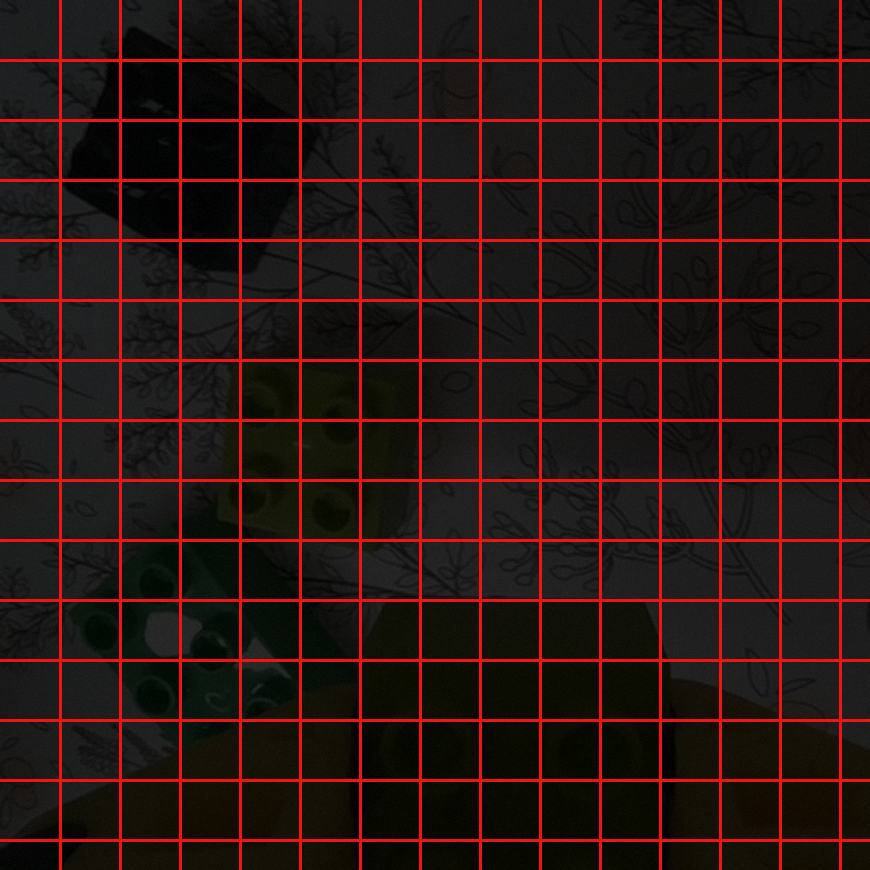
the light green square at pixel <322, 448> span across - 3.4 cm
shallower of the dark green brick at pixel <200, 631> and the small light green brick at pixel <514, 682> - The small light green brick
